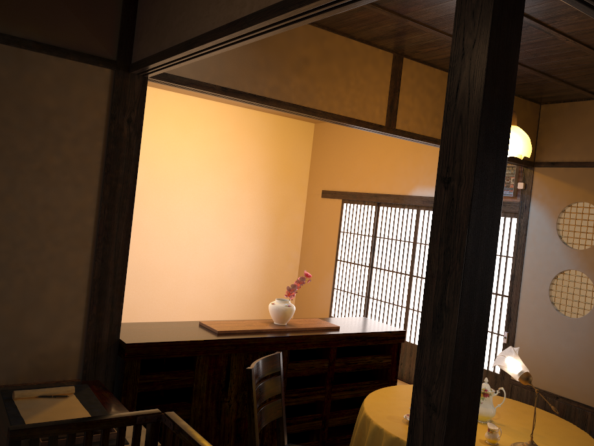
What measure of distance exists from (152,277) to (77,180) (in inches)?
163

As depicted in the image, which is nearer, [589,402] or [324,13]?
[324,13]

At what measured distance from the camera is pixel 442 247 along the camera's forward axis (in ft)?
4.20

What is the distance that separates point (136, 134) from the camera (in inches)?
125

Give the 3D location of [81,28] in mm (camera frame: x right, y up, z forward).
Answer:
(-1125, 1015, 2979)

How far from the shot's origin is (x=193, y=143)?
7.20 meters

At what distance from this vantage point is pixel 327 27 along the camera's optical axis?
12.6 feet

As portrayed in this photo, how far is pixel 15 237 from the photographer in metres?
2.88

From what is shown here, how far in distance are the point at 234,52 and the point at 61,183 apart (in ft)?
4.24

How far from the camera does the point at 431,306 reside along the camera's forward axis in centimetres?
129

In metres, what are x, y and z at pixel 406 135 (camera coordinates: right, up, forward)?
(0.84, 0.67, 4.39)

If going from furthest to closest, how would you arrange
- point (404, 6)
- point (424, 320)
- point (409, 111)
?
point (409, 111) → point (404, 6) → point (424, 320)

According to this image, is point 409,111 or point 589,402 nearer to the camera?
point 409,111

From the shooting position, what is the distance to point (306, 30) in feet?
12.4

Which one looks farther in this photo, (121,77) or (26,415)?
(121,77)

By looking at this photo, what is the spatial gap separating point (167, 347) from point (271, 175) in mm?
4838

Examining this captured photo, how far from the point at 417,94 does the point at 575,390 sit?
2.87 meters

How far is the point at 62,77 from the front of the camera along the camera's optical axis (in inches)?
116

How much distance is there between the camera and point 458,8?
1.29 m

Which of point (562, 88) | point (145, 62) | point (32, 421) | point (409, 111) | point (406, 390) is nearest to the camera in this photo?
point (32, 421)

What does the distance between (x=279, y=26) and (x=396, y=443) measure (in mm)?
2136

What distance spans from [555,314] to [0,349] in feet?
14.4

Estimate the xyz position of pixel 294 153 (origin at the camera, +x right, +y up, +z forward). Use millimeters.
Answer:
(-41, 989, 8096)
